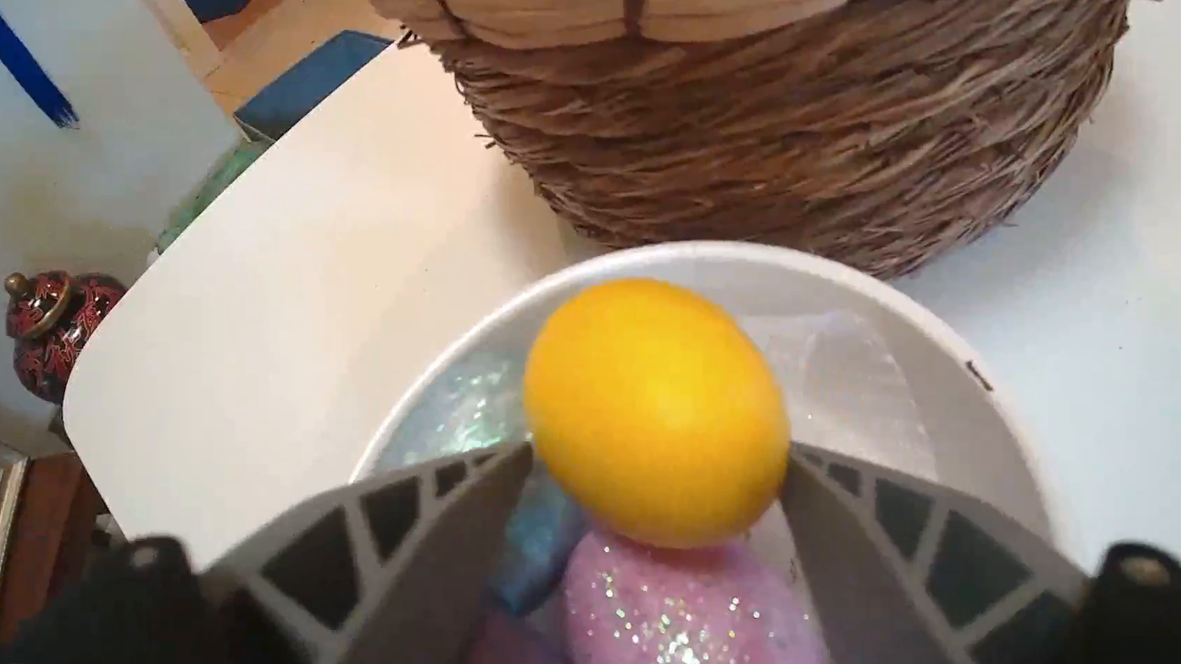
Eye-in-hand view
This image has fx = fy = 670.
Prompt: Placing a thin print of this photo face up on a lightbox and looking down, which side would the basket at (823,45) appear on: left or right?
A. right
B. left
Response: A

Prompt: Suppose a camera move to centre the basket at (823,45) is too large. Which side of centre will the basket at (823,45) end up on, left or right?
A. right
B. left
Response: B

